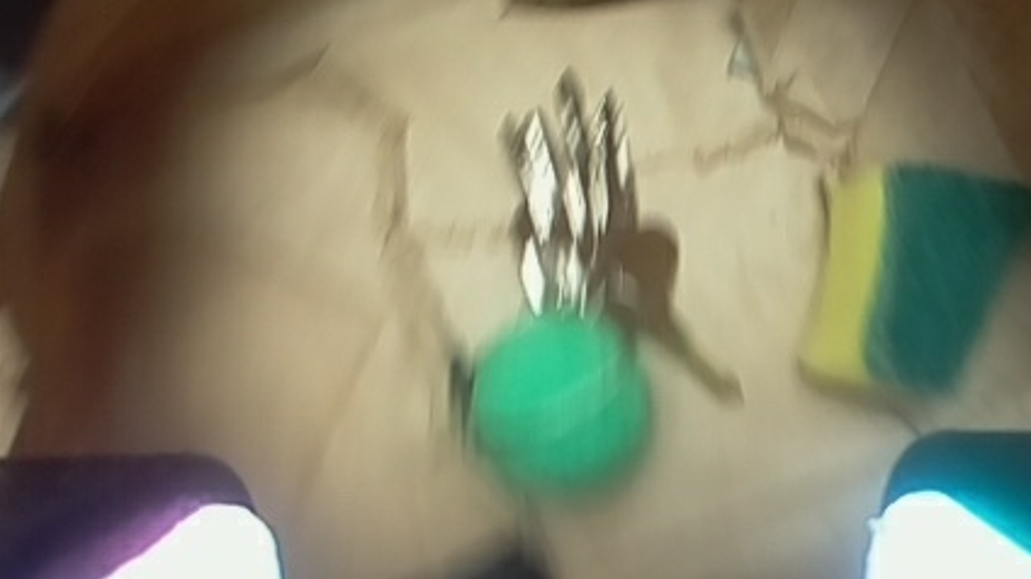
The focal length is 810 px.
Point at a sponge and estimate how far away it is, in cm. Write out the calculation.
Location: (925, 239)
Endpoints: (905, 391), (945, 168)
Apparent size = √((945 − 905)² + (391 − 168)²) = 227 px
Physical size ≈ 5.1 cm
Distance from the camera = focal length × physical size / apparent size = 810 × 5.1 / 227 = 18.2 cm
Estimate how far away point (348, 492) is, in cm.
20.2
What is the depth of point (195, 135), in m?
0.22
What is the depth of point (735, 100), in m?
0.22
